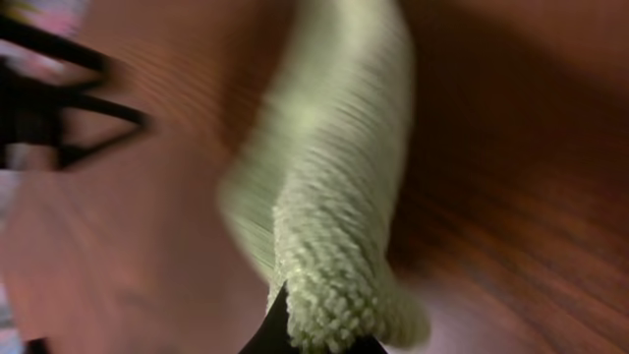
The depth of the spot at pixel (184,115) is 36.9 centimeters.
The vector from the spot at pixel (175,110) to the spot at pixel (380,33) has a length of 26.0 centimeters.
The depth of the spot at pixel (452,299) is 19.0 centimeters.
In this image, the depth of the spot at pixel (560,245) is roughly 16.6 centimeters.
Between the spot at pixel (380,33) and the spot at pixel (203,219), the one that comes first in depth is the spot at pixel (380,33).
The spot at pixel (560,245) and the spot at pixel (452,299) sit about 6.5 centimeters from each other.
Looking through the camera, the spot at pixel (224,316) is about 28.6 centimeters away.
